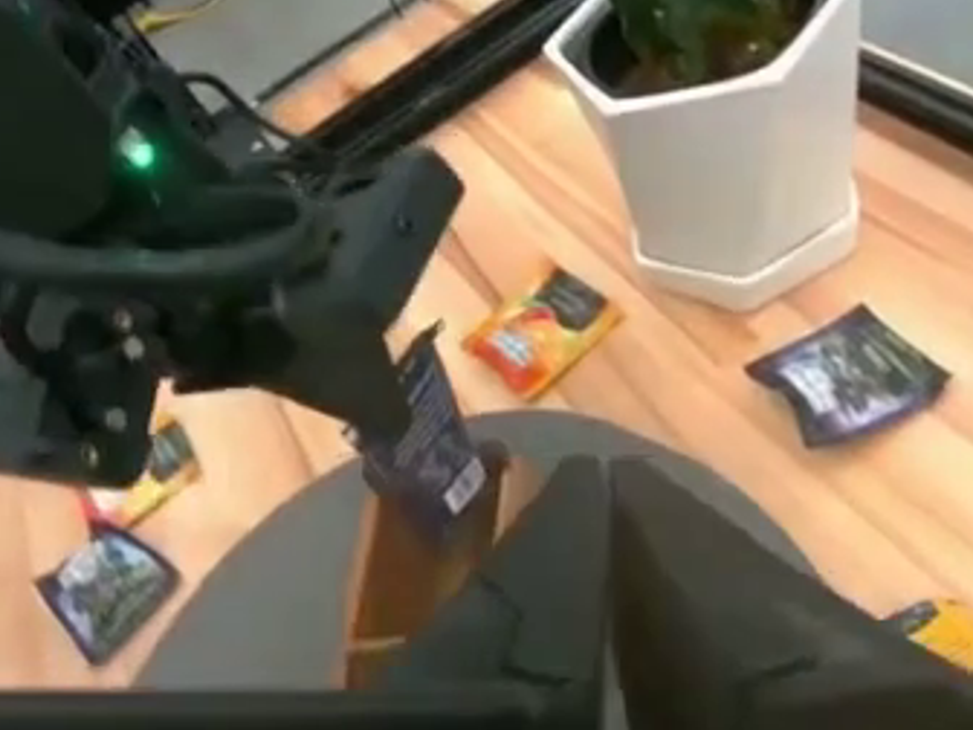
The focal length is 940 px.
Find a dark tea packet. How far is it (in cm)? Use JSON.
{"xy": [852, 378], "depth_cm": 43.1}
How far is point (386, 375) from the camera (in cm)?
32.5
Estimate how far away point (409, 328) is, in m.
0.582
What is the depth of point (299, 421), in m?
0.567
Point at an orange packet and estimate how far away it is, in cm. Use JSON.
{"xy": [548, 320], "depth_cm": 53.4}
